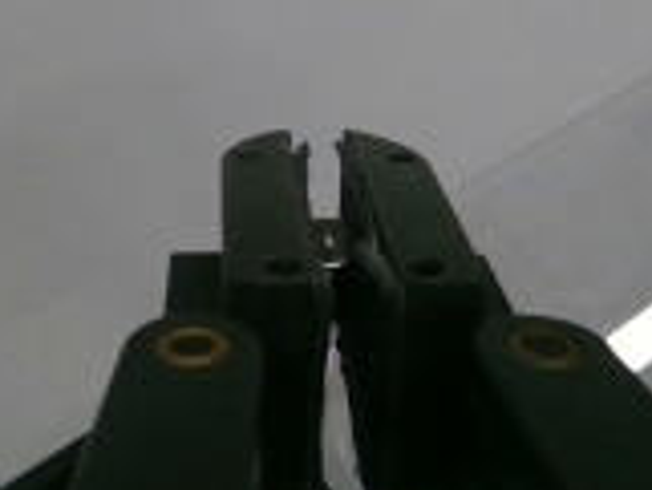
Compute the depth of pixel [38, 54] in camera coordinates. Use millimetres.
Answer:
Roughly 163 millimetres.
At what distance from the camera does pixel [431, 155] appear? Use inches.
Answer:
Its depth is about 6.7 inches.
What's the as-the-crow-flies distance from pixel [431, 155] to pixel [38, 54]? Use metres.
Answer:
Looks like 0.078 metres.
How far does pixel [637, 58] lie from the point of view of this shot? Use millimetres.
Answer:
Maybe 183 millimetres.
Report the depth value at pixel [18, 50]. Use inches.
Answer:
Its depth is about 6.4 inches.
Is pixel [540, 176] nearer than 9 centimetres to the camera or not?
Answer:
No.
